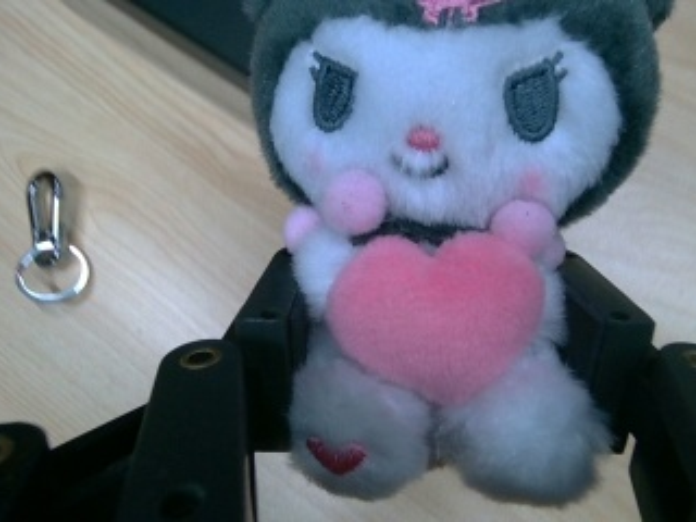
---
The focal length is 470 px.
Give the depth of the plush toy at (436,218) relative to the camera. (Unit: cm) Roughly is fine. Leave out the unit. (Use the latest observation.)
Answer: 7
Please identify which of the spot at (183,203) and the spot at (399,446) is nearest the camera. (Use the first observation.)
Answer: spot at (399,446)
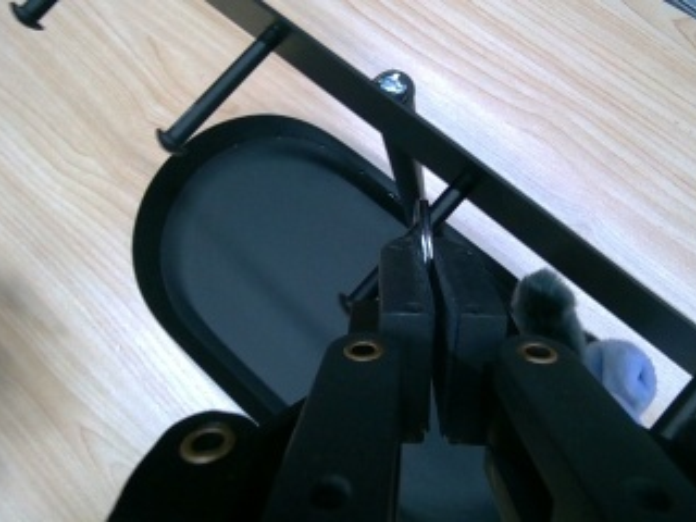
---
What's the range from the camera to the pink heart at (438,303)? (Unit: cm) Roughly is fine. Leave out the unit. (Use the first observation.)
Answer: 6
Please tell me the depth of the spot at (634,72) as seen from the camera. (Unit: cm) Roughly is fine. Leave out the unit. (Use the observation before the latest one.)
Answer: 6
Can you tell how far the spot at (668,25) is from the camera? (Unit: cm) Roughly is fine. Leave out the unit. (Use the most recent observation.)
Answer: 29
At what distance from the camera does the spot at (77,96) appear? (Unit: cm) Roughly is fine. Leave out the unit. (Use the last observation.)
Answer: 36
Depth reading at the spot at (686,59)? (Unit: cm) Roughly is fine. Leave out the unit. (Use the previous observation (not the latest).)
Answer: 21
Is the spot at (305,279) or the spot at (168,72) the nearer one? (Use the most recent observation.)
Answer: spot at (305,279)
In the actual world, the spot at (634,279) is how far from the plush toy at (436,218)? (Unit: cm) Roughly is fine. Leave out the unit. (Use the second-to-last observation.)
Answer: 18
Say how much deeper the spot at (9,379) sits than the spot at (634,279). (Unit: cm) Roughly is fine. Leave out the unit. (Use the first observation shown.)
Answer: 3
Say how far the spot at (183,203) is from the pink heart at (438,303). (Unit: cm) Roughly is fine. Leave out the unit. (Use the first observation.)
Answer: 20
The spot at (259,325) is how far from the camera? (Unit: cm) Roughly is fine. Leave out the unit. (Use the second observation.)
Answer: 30
